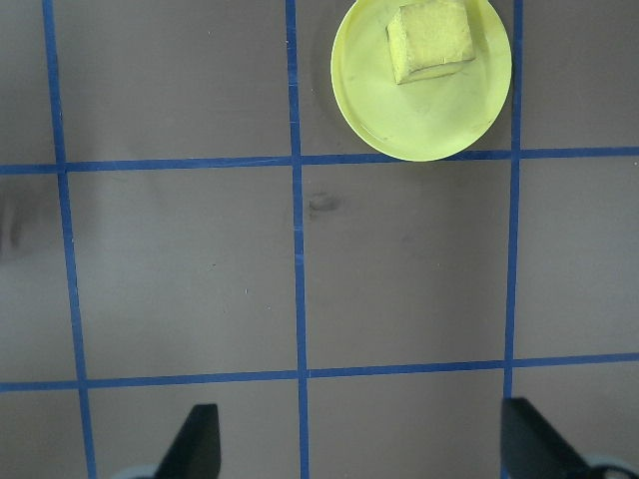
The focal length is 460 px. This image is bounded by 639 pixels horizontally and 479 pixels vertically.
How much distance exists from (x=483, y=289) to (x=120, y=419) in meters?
0.439

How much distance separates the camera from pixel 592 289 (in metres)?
0.532

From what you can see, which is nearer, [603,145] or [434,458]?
[603,145]

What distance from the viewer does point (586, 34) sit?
0.491m

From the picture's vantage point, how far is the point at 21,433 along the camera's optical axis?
521mm

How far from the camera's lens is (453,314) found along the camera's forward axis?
0.527 metres

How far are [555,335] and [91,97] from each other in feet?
1.885

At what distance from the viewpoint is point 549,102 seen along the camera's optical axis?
1.636 ft

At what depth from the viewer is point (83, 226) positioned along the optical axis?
0.491 m

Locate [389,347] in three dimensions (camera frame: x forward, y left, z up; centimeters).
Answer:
(52.9, -7.6, -12.5)

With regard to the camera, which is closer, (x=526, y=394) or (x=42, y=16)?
(x=42, y=16)

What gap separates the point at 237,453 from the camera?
53.7cm

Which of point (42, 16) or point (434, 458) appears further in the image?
point (434, 458)

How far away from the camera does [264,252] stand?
1.659 ft

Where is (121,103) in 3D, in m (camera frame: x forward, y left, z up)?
(0.476, 0.208, 0.140)

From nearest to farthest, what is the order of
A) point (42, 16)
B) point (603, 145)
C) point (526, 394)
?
point (42, 16)
point (603, 145)
point (526, 394)

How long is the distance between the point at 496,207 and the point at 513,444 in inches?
16.21

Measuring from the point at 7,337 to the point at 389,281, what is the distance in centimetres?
42.5

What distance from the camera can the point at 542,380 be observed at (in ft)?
1.788

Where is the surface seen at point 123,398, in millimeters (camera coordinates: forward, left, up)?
(521, 226, -181)

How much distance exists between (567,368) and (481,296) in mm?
140

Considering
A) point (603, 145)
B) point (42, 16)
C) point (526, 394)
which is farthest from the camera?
point (526, 394)

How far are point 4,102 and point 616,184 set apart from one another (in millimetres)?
661
